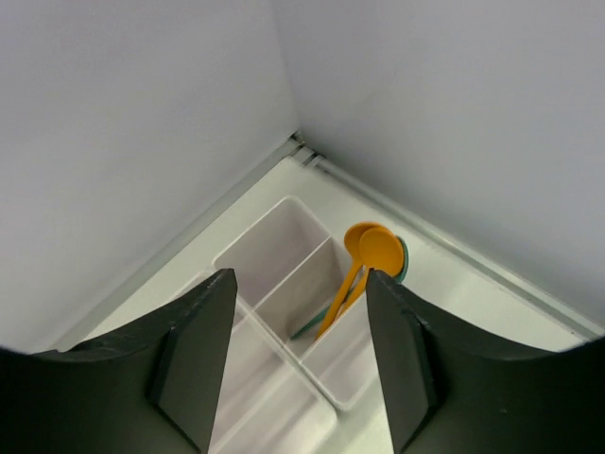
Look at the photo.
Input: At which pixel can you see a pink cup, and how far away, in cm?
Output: The camera can't see the pink cup from here.
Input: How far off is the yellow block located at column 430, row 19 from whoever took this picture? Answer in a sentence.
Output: This image doesn't seem to have a yellow block in it.
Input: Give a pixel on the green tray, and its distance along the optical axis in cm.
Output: I don't see any green tray in this image.
